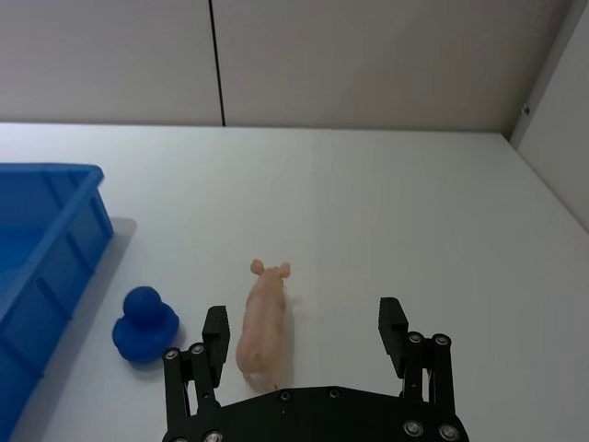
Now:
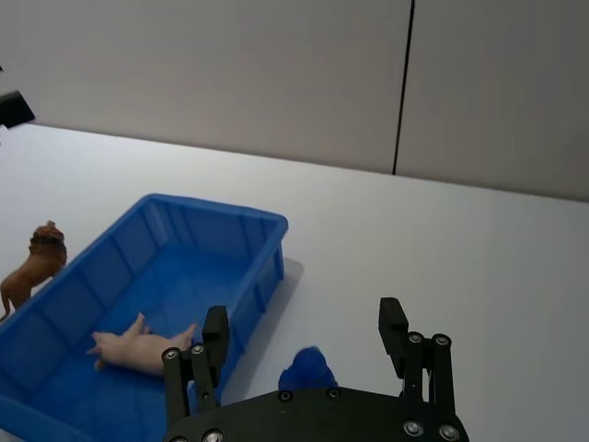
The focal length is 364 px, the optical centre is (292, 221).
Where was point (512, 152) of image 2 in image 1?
[323, 90]
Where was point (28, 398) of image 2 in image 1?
out of view
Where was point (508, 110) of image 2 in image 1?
[311, 49]
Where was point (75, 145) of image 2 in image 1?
out of view
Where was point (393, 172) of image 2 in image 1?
[223, 124]
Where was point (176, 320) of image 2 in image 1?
out of view
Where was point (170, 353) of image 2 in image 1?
on the gripper
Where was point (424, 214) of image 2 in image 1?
[256, 155]
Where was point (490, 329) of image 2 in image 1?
[321, 239]
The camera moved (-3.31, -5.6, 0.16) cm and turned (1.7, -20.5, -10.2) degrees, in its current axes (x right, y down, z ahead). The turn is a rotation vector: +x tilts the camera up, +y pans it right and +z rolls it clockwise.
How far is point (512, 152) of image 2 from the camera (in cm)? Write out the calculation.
In image 1: (323, 90)
Lens distortion: small
Without the rotation = (323, 90) rotated by (-1.7, 20.5, 10.2) degrees = (488, 109)
Disparity in y = 109 - 152 = -43 px
Pixels from centre = 109 - 221 = -112 px
Depth = (focal length × move down - pixels from centre × move ahead) / disparity = (364 × (-5.6) - (-112) × 0.16) / (-43) = (-2038.4 - (-17.92)) / (-43) = -2020.48 / (-43) = 47.0 cm
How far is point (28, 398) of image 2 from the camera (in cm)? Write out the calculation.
In image 1: out of view, so can't triangulate
Depth by eye ≈ 30.3 cm
